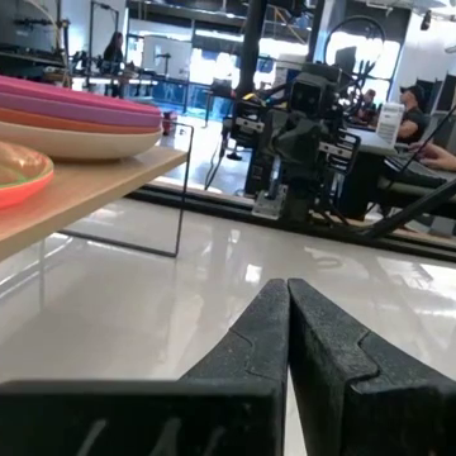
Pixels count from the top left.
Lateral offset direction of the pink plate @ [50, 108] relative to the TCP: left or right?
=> The answer is left.
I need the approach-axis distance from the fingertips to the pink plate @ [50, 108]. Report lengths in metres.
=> Around 0.236 m forward.
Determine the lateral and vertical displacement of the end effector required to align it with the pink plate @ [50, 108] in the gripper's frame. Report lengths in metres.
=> Move the gripper 0.167 m left and 0.038 m up.
